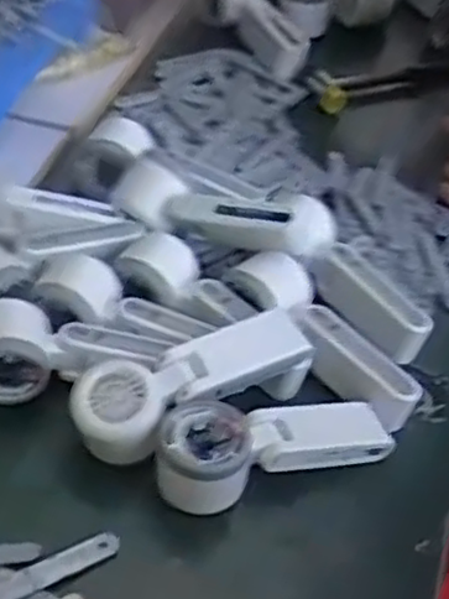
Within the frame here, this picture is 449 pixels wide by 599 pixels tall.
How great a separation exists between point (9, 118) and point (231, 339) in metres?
0.367

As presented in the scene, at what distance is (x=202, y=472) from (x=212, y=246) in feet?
0.766

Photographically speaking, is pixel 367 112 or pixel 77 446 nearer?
pixel 77 446

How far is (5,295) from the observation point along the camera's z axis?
60.3 centimetres

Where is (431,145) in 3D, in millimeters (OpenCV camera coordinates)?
(169, -124, 771)

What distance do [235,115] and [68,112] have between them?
0.513 ft

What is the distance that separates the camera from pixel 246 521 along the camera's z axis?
539 millimetres

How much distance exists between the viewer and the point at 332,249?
67.6 centimetres

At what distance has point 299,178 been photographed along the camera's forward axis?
0.796m

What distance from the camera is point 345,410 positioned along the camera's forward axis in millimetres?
585

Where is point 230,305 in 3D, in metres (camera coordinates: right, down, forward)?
(0.004, 0.005, 0.622)

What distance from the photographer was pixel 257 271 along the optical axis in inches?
24.75

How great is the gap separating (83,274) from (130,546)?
215 millimetres

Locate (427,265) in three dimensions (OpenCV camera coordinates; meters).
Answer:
(0.163, -0.024, 0.735)

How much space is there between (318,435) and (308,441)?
1.1 centimetres

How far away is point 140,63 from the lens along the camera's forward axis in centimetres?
88.2

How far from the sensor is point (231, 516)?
0.537 metres

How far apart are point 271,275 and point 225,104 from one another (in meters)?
0.282

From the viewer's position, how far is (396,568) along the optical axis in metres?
0.531
